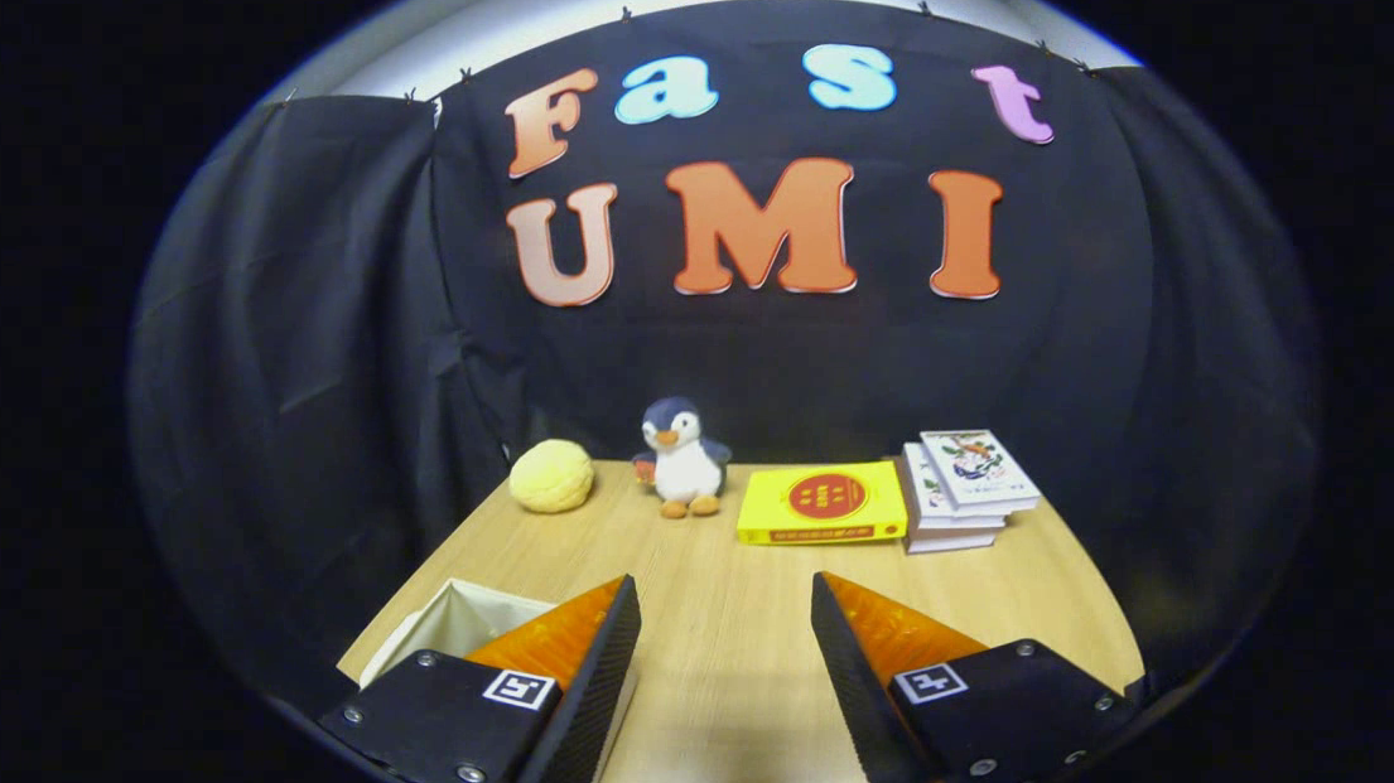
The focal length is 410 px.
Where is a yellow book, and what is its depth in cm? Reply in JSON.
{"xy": [811, 502], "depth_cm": 62.6}
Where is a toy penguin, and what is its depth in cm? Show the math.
Position in the image: (683, 464)
Edge pixels: (647, 451), (723, 468)
Size in the image = √((723 - 647)² + (468 - 451)²) = 78 px
Physical size ≈ 14.0 cm
Depth = focal length · physical size / size in the image = 410 · 14.0 / 78 = 73.6 cm
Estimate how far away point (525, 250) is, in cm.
90.0
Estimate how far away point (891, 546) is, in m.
0.567
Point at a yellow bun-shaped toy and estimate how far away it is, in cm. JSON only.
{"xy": [553, 470], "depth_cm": 70.2}
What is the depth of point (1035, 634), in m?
0.349
